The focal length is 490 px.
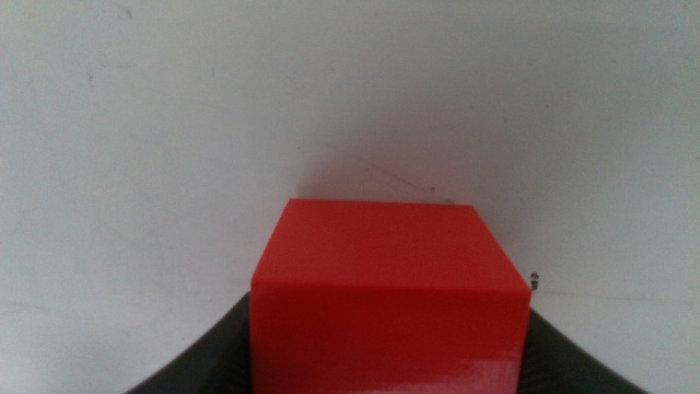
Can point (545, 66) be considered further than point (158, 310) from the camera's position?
No

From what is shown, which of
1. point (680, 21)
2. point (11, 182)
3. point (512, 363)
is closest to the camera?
point (512, 363)

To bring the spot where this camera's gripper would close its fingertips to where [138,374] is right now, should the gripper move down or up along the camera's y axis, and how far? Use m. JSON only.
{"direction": "down", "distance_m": 0.027}

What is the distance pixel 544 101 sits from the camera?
0.131 m

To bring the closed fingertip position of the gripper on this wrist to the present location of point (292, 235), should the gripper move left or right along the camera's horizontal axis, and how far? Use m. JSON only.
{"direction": "left", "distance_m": 0.020}

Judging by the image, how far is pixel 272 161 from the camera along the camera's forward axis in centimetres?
13.8

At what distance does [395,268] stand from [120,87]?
88mm

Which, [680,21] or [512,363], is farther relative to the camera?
[680,21]

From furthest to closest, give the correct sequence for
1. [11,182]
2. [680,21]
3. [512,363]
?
[11,182] > [680,21] > [512,363]

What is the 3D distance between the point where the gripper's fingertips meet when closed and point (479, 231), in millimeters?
36

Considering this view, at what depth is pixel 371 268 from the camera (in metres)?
0.100

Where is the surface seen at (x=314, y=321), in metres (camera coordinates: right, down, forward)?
(-0.007, 0.024, 0.094)

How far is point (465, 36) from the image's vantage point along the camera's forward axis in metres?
0.128

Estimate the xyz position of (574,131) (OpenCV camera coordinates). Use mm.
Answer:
(60, -17, 133)

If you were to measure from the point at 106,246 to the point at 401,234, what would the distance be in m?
0.089

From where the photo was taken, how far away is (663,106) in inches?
5.09

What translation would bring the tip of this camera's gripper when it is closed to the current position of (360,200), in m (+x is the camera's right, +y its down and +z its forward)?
(-0.004, -0.030, 0.024)

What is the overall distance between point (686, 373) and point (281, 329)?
0.132 meters

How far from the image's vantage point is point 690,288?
14.3 centimetres

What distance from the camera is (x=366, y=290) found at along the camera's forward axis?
93 millimetres

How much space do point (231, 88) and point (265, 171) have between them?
2.4cm

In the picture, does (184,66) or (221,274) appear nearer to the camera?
(184,66)

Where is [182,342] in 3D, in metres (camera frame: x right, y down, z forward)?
(-0.054, 0.047, 0.159)

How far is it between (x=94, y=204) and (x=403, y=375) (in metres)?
0.101

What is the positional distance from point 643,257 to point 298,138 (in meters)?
0.103

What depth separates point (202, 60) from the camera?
0.420 ft

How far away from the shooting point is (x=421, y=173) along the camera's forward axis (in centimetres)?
13.9
